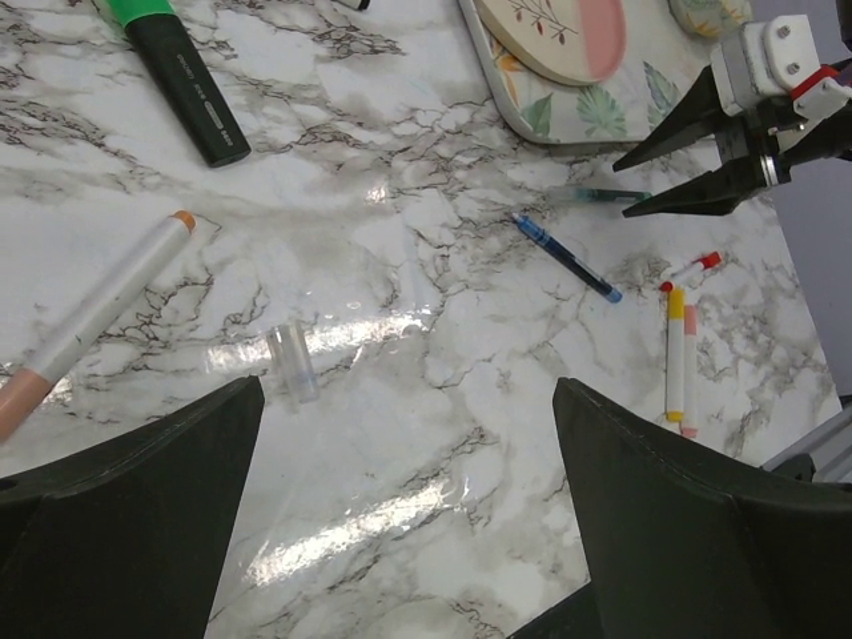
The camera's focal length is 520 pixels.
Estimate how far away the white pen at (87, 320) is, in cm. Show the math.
Real size: about 1.4 cm
Edge pixels: (74, 308), (100, 332)
Size in pixels = sqrt((100 - 74)^2 + (332 - 308)^2) = 35 px
Distance from the camera = focal length * real size / size in pixels = 520 * 1.4 / 35 = 20.8 cm
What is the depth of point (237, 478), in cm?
13.2
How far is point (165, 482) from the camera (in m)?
0.10
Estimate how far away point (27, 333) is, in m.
0.20
